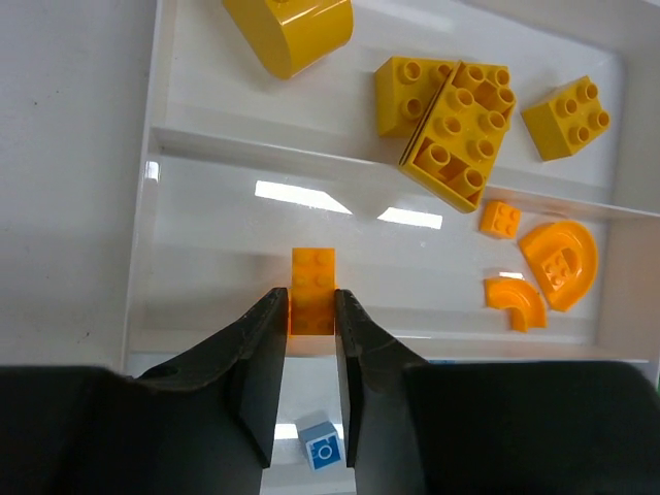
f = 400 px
1. How far is the white tray located at (222, 222) to the small orange brick located at (312, 292)?
Approximately 5.9 centimeters.
2. Are the camera and the white tray located at (222, 222) separated by more than 10 centimeters? Write 1 for yes and 0 for no.
1
3. Estimate how far from the lens the small orange brick located at (312, 292) is.
Approximately 14.5 centimeters.
4. what is distance of the pale blue brick located at (320, 446) to the camera
Approximately 18.4 centimeters.
5. Give me the depth of the point at (44, 73).
Approximately 15.6 centimeters.
